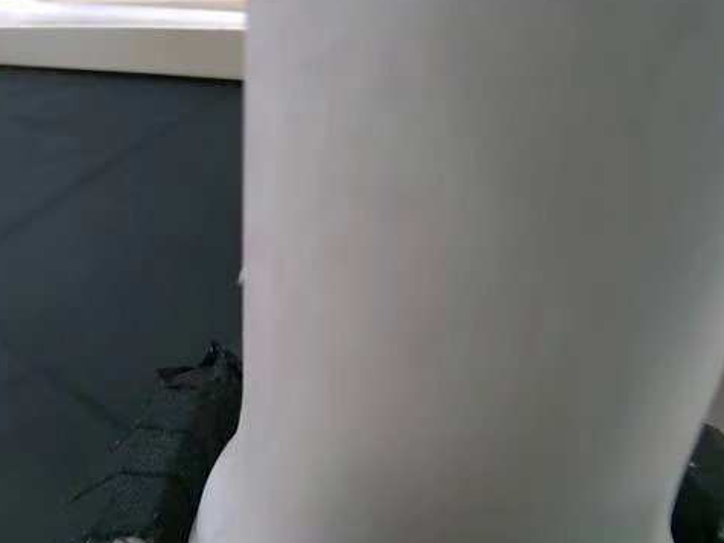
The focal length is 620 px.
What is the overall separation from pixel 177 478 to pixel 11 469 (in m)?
0.186

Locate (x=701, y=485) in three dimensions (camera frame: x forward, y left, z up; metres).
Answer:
(0.068, -0.038, -0.024)

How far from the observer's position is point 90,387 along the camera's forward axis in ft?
0.771

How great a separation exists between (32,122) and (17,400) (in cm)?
27.4

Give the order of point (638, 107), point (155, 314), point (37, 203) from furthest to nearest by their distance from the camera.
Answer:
point (37, 203), point (155, 314), point (638, 107)

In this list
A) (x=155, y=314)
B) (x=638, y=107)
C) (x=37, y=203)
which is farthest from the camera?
(x=37, y=203)

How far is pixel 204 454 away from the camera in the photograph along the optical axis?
0.073m

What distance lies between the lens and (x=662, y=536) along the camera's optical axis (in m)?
0.067

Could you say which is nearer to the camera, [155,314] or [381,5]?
[381,5]

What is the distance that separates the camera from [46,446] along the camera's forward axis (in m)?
0.218

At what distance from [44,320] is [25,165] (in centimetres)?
16.8

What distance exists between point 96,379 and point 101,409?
1.6 centimetres

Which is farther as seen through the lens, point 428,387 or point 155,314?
point 155,314

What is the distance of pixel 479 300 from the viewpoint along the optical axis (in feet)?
0.175

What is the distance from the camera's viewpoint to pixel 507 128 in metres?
0.049

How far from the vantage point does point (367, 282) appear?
5.7cm

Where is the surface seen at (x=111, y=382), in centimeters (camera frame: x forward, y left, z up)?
(23.4, 9.6, -4.2)

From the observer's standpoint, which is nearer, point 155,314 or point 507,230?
point 507,230

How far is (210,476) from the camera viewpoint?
6.9 cm

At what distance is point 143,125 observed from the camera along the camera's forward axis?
1.293 feet

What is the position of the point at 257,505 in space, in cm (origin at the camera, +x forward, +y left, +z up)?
(6.2, 1.1, -2.4)

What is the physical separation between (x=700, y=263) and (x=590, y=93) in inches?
0.75

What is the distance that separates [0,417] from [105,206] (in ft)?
0.440
